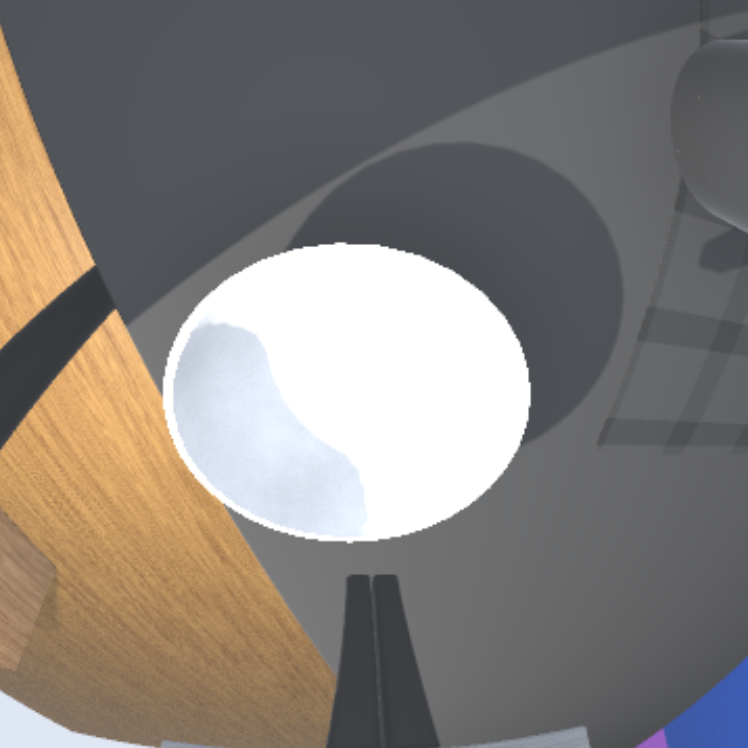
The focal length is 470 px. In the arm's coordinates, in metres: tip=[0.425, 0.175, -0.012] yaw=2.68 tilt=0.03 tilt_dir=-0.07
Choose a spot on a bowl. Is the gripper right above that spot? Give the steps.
Bowl: pixel (345, 393)
Going straight down, the gripper lands at: (365, 411)
Offset right in the picture ~ -0.007 m
Offset up in the picture ~ 0.008 m
Picture right, in the arm's axes = (cos(yaw), sin(yaw)) = (cos(2.68), sin(2.68)) = (-0.895, 0.445)
Picture up, in the arm's axes = (-sin(yaw), cos(yaw)) = (-0.445, -0.895)
Move = offset right * picture right + offset up * picture up = -0.007 * (-0.895, 0.445) + 0.008 * (-0.445, -0.895) = (0.003, -0.010) m
Goal = tip + move = (0.425, 0.175) + (0.003, -0.010) = (0.428, 0.165) m
Length of the move = sqrt(0.003**2 + (-0.010)**2) = 0.010 m
Lined up (within 0.02 m)? 0.010 < 0.02, so yes
